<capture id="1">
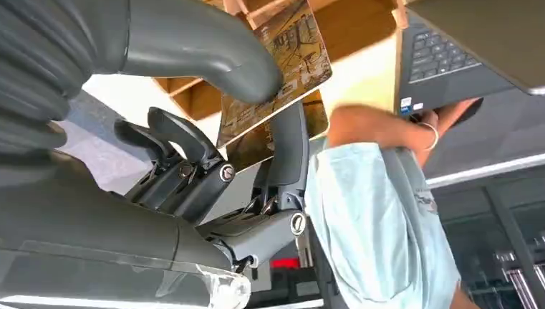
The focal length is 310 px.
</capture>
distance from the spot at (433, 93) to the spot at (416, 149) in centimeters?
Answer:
12.8
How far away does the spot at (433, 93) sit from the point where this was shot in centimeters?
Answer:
53.3
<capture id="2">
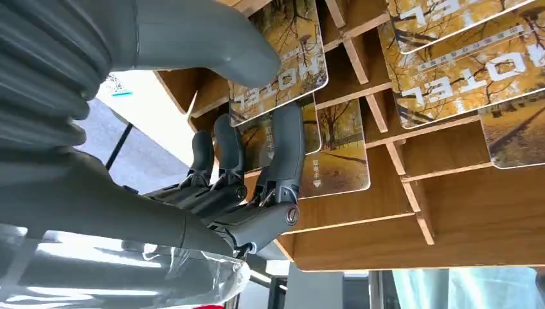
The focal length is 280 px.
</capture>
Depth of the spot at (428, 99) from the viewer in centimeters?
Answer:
10.1
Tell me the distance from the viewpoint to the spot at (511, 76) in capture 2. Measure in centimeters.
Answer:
8.8
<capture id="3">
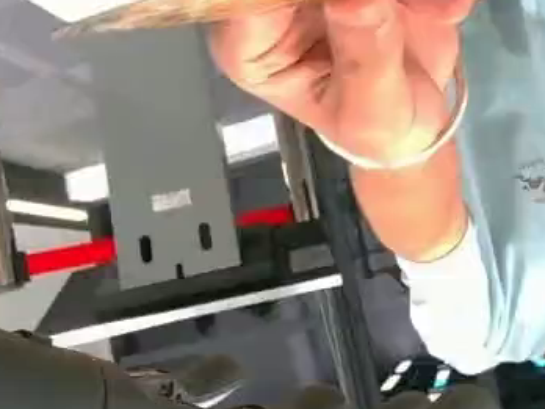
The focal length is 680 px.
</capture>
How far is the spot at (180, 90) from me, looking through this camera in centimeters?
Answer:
122.1
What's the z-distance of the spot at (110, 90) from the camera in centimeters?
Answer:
122.5
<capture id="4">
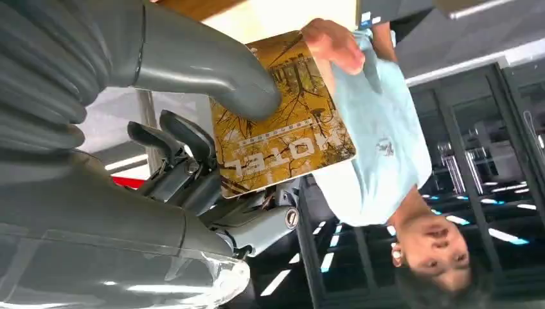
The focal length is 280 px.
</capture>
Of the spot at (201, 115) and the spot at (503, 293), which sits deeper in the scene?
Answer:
spot at (503, 293)
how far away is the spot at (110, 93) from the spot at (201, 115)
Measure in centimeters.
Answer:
112.3
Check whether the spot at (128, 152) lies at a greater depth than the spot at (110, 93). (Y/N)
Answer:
Y
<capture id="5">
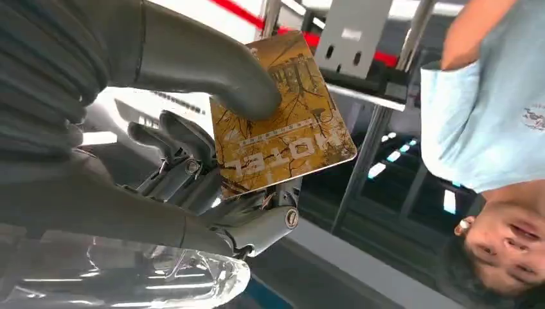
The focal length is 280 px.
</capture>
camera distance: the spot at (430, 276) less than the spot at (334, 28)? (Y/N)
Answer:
N
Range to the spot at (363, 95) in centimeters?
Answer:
94.9
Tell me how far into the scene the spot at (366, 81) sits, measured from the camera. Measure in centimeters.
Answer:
96.4
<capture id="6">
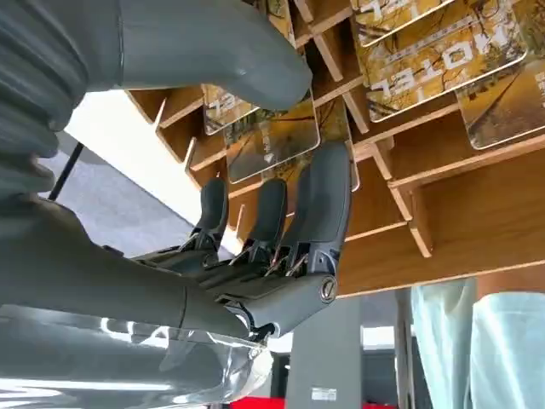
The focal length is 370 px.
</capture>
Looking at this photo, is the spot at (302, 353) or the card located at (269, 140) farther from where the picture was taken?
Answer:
spot at (302, 353)
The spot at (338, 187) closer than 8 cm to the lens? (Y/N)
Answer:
N
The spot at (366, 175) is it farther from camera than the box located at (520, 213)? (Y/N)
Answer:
Y
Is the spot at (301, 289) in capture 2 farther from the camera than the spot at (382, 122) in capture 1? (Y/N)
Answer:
Y
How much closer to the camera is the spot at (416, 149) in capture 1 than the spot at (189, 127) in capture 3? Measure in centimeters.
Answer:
58.0
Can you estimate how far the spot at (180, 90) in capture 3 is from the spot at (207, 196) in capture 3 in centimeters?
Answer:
20.7
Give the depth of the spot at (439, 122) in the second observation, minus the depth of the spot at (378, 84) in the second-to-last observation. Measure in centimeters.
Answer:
-84.0
